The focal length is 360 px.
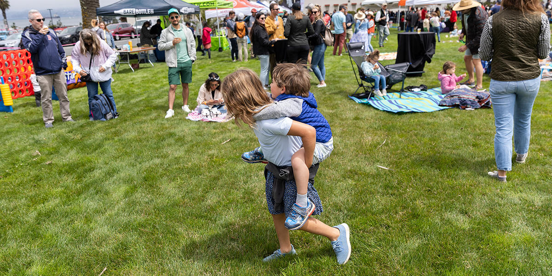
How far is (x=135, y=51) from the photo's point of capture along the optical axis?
1370 cm

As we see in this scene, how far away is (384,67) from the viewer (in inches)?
320

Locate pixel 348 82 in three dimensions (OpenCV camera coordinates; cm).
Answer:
(189, -146, 947)

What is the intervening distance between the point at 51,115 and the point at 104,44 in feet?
5.46

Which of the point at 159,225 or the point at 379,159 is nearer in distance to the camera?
the point at 159,225

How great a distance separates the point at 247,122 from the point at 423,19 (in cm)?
2604

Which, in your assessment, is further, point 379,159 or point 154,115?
point 154,115

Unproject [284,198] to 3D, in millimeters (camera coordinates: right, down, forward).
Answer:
(60, 408, 2451)

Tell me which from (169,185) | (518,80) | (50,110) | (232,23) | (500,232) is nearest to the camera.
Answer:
(500,232)

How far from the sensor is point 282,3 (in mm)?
36000

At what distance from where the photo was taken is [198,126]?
255 inches

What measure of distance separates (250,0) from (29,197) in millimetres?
26411

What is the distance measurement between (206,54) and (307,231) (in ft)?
52.2

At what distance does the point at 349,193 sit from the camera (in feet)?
12.4

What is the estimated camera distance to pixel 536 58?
3555 millimetres

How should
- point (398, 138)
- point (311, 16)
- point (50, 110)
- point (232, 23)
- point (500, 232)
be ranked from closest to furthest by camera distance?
point (500, 232)
point (398, 138)
point (50, 110)
point (311, 16)
point (232, 23)

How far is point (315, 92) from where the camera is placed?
8586 millimetres

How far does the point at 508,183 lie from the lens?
3.73 meters

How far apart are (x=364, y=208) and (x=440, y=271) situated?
0.99 m

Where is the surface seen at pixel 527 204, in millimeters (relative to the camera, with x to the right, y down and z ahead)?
(2310, 610, 3334)

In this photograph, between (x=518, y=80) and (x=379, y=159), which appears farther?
(x=379, y=159)

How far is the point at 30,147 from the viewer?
226 inches

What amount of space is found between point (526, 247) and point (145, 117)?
250 inches
